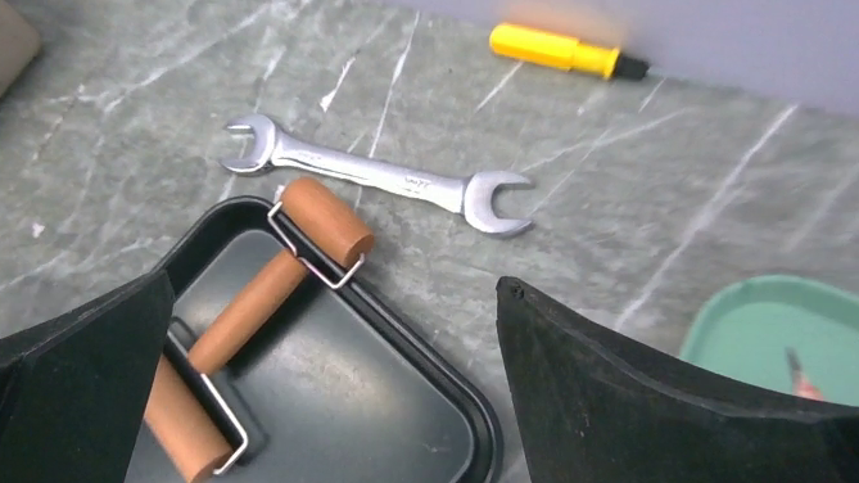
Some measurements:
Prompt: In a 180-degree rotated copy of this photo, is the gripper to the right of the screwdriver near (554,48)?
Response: Yes

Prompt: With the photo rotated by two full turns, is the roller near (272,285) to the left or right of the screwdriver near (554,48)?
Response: Left

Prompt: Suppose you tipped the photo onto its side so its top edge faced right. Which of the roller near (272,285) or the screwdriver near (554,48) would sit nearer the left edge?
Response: The roller

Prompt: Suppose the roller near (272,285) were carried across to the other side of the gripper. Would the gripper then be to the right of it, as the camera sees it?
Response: No

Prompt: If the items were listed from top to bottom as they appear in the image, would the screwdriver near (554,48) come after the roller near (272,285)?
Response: No

